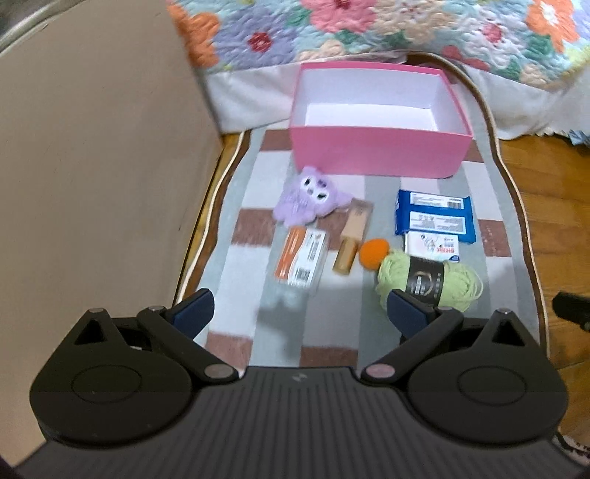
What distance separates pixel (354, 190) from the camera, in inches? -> roughly 17.2 inches
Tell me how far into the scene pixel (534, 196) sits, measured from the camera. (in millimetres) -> roughly 392 millimetres
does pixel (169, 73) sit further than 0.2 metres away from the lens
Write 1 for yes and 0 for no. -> 1
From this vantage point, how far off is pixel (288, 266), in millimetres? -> roughly 347 millimetres
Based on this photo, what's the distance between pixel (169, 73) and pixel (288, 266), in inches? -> roughly 12.9 inches
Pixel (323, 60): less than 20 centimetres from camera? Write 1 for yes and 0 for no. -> 0
